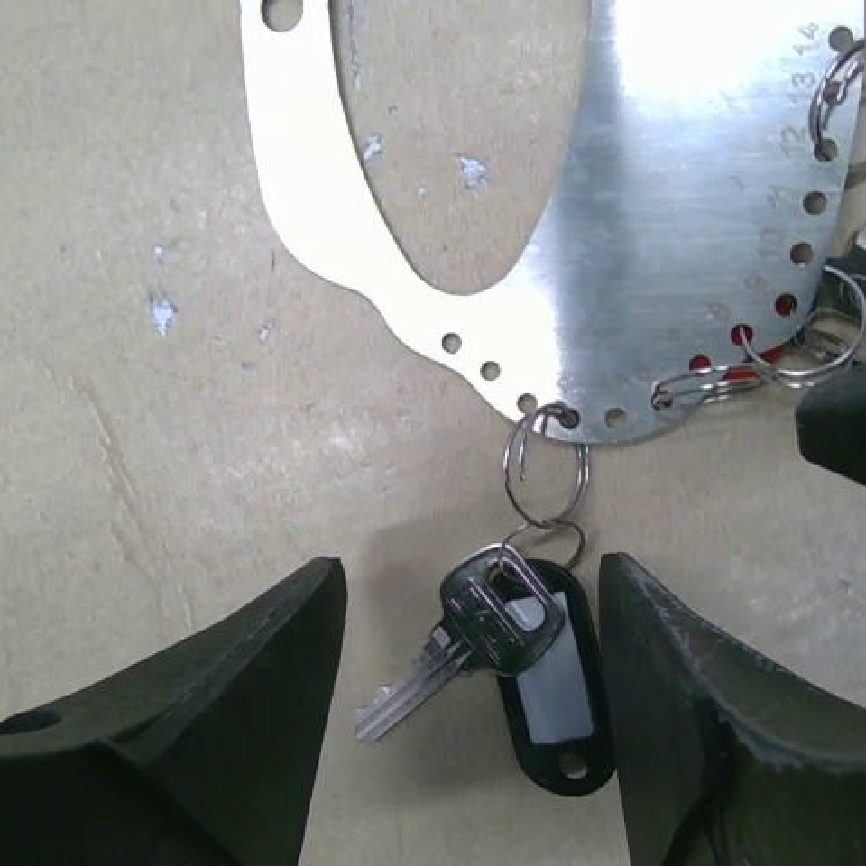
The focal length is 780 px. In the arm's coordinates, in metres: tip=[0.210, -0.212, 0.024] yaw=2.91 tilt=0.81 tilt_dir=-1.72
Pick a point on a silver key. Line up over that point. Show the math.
Silver key: at (482, 639)
Where the gripper would land: (479, 562)
Error right in the image: about 0.001 m
Error up in the image: about -0.015 m
Image right, in the arm's axes = (cos(yaw), sin(yaw)) = (cos(2.91), sin(2.91)) = (-0.973, 0.230)
Image up, in the arm's axes = (-sin(yaw), cos(yaw)) = (-0.230, -0.973)
Move = error right * image right + error up * image up = 0.001 * (-0.973, 0.230) + (-0.015) * (-0.230, -0.973) = (0.002, 0.015) m
Goal = tip + move = (0.210, -0.212) + (0.002, 0.015) = (0.212, -0.197) m
Length of the move = sqrt(0.002^2 + 0.015^2) = 0.015 m
Already lined up (within 0.02 m)? 0.015 < 0.02, so yes
